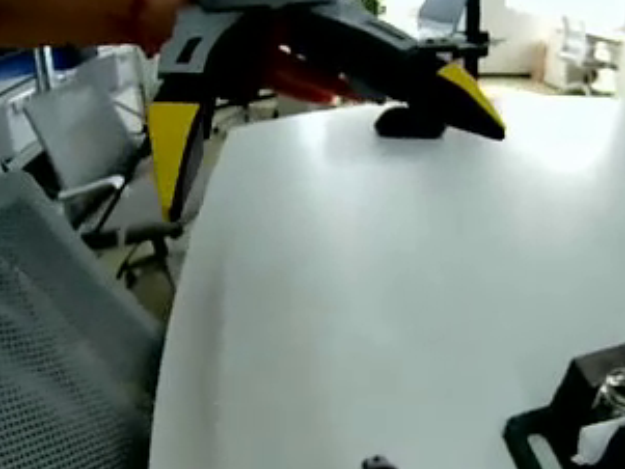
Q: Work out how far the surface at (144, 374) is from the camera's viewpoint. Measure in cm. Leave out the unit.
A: 27.3
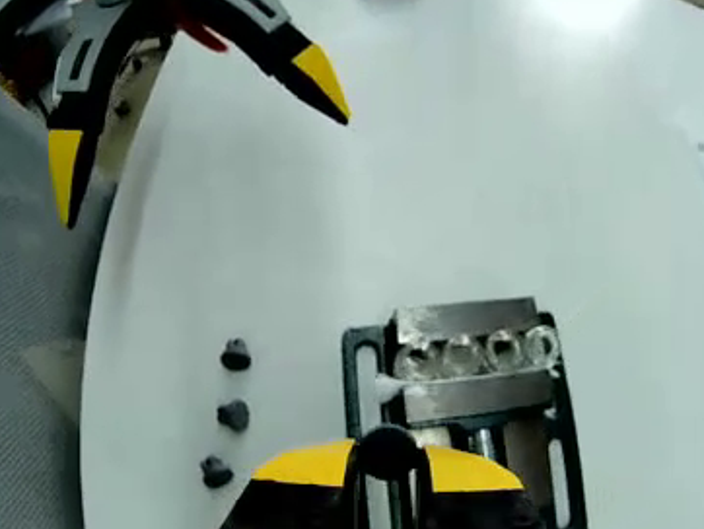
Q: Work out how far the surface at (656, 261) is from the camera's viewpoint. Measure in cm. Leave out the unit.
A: 26.9
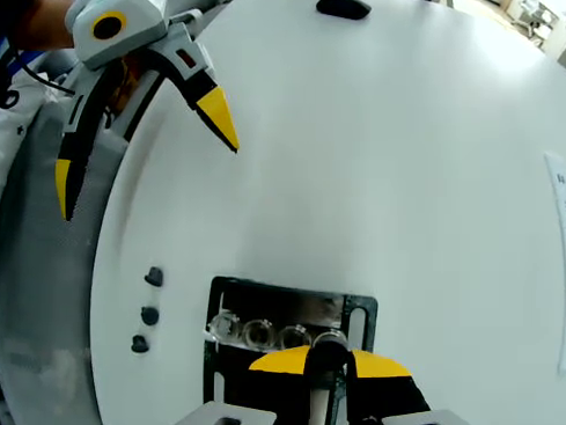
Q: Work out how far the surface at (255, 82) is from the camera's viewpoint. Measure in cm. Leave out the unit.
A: 27.9
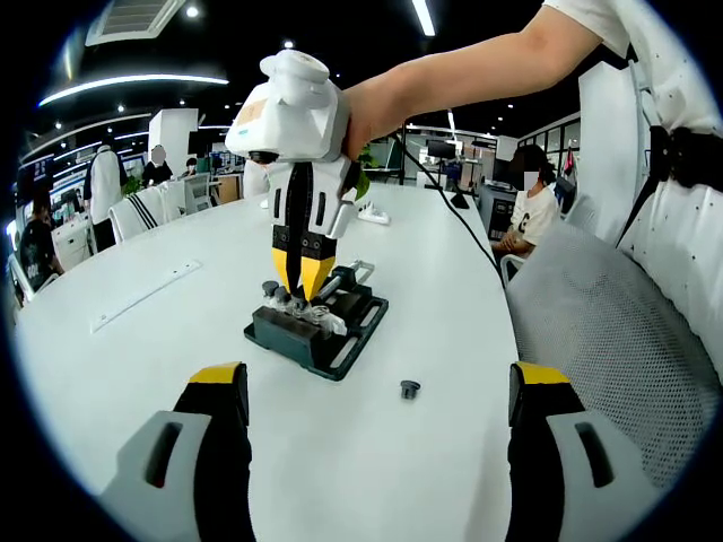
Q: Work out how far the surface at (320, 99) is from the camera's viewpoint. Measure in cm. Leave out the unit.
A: 11.9
